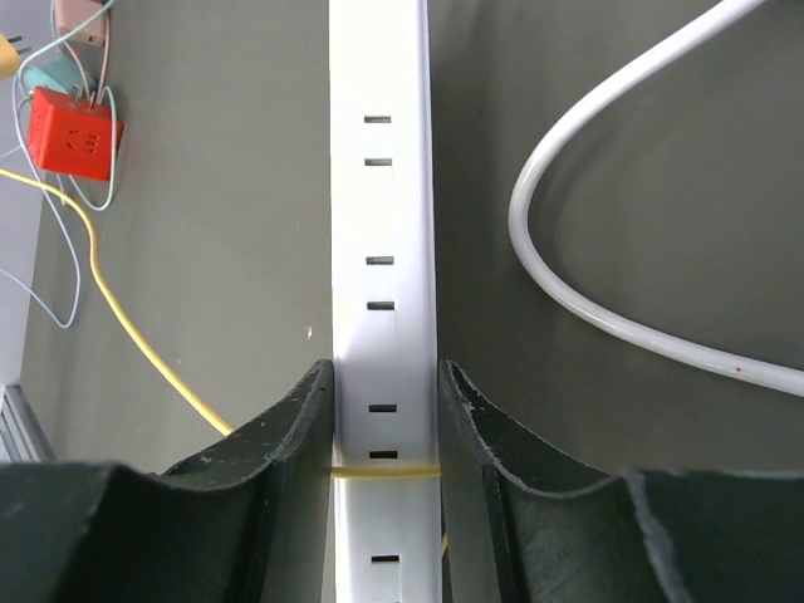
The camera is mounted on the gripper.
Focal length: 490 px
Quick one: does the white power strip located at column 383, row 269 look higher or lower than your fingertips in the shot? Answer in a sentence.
In the shot, the white power strip located at column 383, row 269 appears higher than the fingertips.

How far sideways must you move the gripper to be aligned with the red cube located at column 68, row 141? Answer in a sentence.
Centering the tool tip on the red cube located at column 68, row 141 calls for a sideways translation of 292 mm to the left.

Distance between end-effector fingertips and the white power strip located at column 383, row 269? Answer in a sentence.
The white power strip located at column 383, row 269 sits 32 mm from the gripper's fingertips.

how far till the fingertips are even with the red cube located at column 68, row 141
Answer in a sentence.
The remaining forward travel before the fingers are even with the red cube located at column 68, row 141 is 311 mm.

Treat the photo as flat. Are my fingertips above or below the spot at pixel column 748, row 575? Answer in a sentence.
In the photo, the fingertips are above the spot at pixel column 748, row 575.

